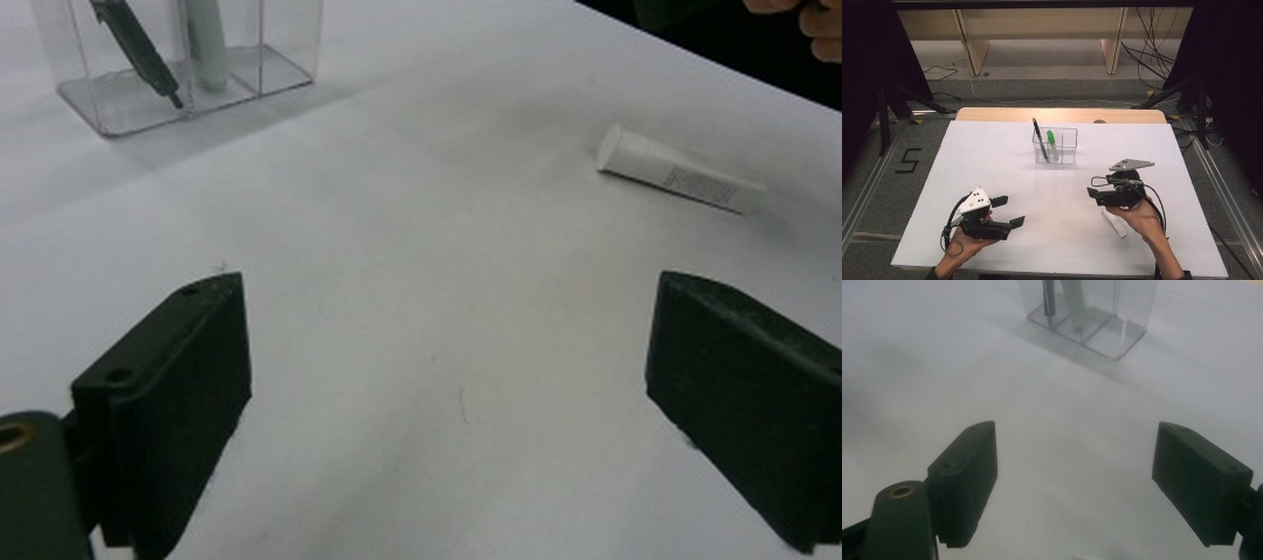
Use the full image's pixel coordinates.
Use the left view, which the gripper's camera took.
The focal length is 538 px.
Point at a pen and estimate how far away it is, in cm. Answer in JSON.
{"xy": [131, 30], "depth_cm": 22.3}
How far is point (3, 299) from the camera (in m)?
0.179
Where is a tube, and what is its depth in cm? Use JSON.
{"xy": [675, 168], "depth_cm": 29.4}
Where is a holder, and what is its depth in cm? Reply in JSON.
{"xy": [181, 53], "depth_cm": 24.5}
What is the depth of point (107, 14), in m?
0.212
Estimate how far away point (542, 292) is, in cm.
23.1
